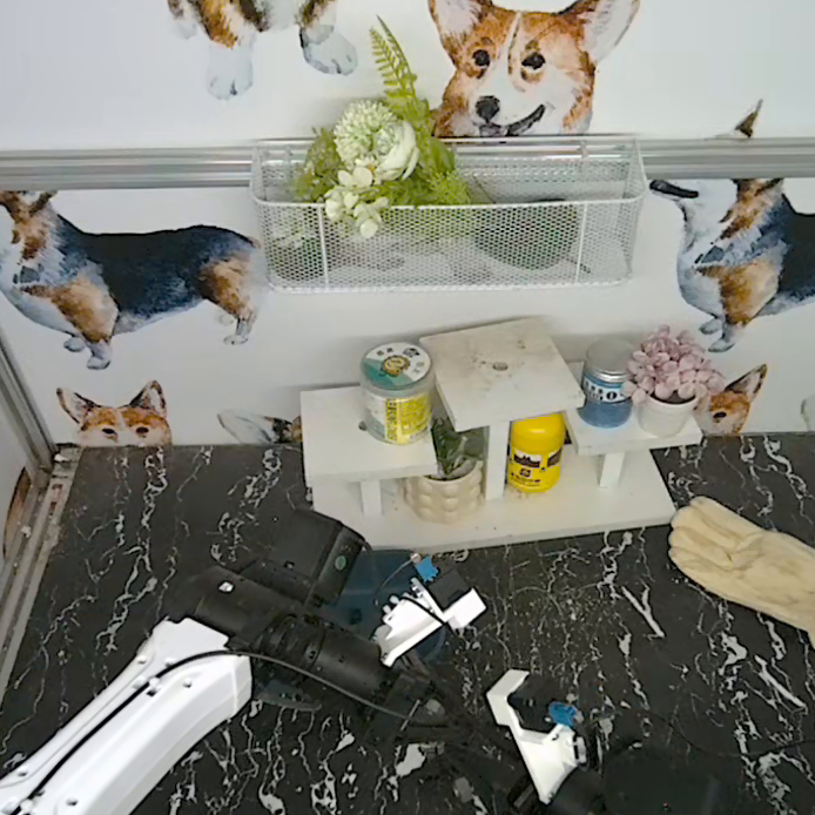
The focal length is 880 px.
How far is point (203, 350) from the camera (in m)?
1.144
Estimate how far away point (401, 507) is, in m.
1.152
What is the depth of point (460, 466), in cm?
111.6
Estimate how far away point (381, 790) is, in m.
0.921
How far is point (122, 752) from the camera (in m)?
0.487
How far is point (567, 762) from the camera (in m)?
0.631
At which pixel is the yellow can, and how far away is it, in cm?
(538, 443), 109.5 cm
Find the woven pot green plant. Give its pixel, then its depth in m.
(452, 493), 1.081 m
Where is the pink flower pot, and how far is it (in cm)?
(667, 378), 94.6 cm
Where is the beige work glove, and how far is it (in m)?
(793, 584), 1.084 m
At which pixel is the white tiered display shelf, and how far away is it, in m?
(502, 452), 1.098 m
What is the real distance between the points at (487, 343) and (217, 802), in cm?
59.0
